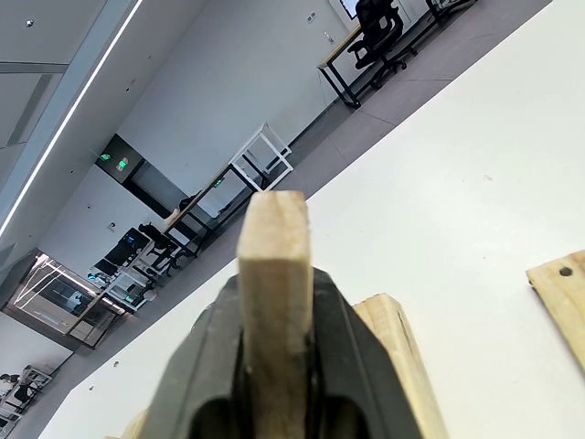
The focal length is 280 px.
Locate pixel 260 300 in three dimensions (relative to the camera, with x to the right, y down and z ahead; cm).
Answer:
(-0.6, 1.2, 5.7)

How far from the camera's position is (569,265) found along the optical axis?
14.2cm

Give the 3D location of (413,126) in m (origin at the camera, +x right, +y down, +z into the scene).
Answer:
(0.165, -0.151, 0.369)

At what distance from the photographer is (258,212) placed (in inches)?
2.66

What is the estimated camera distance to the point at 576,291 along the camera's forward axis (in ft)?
0.44

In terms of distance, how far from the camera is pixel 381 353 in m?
0.06

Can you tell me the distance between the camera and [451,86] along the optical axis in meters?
0.37

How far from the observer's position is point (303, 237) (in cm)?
6.0

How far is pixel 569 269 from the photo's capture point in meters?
0.14

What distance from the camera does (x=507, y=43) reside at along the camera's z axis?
0.34 metres

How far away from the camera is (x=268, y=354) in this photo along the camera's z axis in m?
0.06
